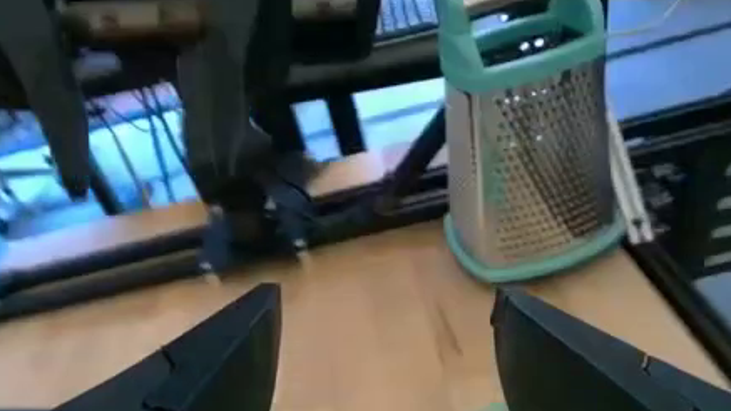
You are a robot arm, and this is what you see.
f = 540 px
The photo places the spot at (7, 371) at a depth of 55 centimeters.
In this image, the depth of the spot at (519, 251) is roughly 49 centimeters.
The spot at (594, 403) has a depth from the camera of 7 centimeters.
